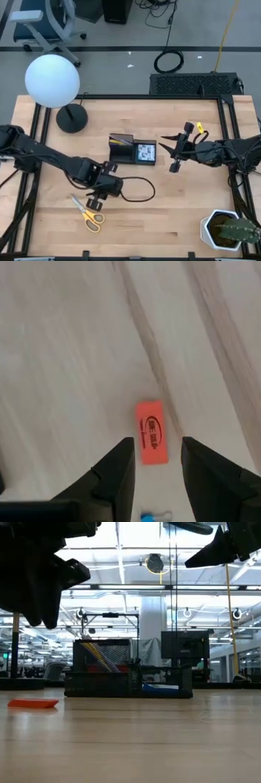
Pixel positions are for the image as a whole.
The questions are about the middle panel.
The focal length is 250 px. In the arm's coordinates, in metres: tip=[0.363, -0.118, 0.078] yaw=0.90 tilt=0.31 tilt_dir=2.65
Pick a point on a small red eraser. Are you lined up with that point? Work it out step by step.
Small red eraser: at (152, 443)
Going straight down, the gripper lands at: (152, 422)
Gap right in the image ~ 0.000 m
Gap up in the image ~ -0.016 m
Image right, in the arm's axes = (cos(yaw), sin(yaw)) = (cos(0.90), sin(0.90)) = (0.622, 0.783)
Image up, in the arm's axes = (-sin(yaw), cos(yaw)) = (-0.783, 0.622)
Move = gap right * image right + gap up * image up = 0.000 * (0.622, 0.783) + (-0.016) * (-0.783, 0.622) = (0.013, -0.010) m
Goal = tip + move = (0.363, -0.118) + (0.013, -0.010) = (0.376, -0.128) m
Distance to move = sqrt(0.013**2 + (-0.010)**2) = 0.016 m
Lined up (within 0.02 m)? 0.016 < 0.02, so yes
